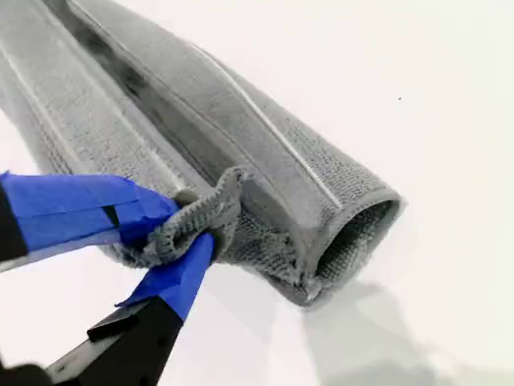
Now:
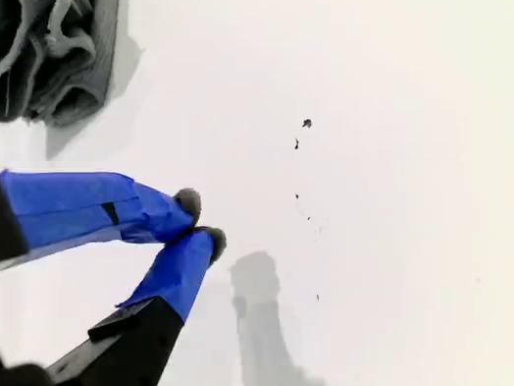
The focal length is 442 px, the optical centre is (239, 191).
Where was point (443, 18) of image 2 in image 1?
out of view
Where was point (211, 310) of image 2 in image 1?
[432, 197]
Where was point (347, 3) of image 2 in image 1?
out of view
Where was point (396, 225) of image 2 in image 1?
out of view
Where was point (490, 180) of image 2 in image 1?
out of view
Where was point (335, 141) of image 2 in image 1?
out of view
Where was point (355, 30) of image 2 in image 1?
out of view
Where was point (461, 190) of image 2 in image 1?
out of view
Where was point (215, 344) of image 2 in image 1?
[444, 228]
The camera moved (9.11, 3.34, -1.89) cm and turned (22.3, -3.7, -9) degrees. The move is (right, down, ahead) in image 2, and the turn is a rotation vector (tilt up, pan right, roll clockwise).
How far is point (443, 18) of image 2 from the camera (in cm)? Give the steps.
Same point in image 1: out of view, so can't triangulate
Estimated depth ~ 15.3 cm
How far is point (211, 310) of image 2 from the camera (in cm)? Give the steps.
Same point in image 1: (432, 197)
Lens distortion: small
Corrected for the turn = (432, 197) rotated by (-22.3, 3.7, 9) degrees = (471, 421)
Shift in x = 471 - 211 = 260 px
Pixels from centre = 471 - 239 = 232 px
Depth = (focal length * move right - pixels from centre * move ahead) / shift = (442 * 9.11 - 232 * (-1.89)) / 260 = (4026.62 - (-438.48)) / 260 = 4465.1 / 260 = 17.2 cm
